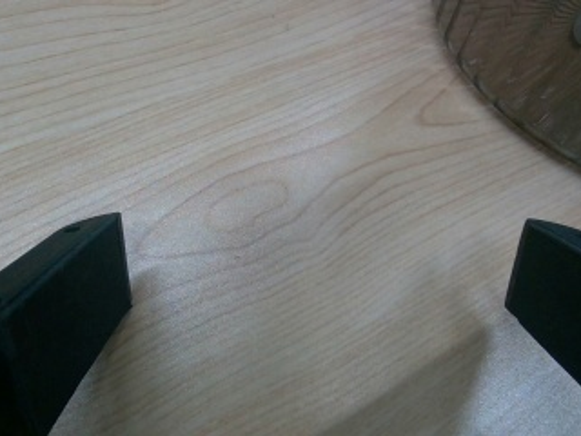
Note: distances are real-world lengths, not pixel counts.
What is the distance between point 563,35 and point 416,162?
0.165 ft

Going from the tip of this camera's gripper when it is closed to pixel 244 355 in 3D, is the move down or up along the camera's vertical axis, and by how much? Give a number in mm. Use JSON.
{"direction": "down", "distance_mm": 24}

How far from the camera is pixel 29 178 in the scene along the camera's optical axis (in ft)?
0.352

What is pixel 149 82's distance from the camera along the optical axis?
128 millimetres

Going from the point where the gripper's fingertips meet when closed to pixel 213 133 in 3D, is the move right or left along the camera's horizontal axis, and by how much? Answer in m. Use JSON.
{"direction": "left", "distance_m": 0.031}

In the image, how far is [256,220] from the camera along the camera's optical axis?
108 millimetres

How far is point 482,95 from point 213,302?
0.117 m

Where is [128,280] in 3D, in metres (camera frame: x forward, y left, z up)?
(0.089, 0.037, -0.014)

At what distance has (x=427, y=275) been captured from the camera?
0.106 meters

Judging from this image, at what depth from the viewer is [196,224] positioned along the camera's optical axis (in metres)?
0.106

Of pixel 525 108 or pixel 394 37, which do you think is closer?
pixel 525 108

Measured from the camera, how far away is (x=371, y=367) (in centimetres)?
9.3

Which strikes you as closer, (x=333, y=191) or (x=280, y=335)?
(x=280, y=335)

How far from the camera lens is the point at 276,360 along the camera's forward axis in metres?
0.092

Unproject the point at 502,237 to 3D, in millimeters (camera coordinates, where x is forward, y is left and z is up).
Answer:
(114, -61, -5)

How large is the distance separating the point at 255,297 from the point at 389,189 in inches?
2.01

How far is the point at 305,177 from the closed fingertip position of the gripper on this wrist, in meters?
0.020

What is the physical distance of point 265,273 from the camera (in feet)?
0.333

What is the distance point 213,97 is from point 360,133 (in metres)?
0.049

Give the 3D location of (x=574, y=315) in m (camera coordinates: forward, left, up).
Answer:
(0.073, -0.052, -0.018)

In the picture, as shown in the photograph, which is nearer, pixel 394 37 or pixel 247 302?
pixel 247 302

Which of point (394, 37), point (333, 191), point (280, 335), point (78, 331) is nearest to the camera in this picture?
point (78, 331)

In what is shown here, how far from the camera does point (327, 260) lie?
0.344 feet

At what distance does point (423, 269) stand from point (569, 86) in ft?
0.224

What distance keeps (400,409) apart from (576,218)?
81 millimetres

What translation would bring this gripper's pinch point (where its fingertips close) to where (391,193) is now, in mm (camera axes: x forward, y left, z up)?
(3, -23, 15)

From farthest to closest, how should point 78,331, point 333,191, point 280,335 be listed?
point 333,191 > point 280,335 > point 78,331
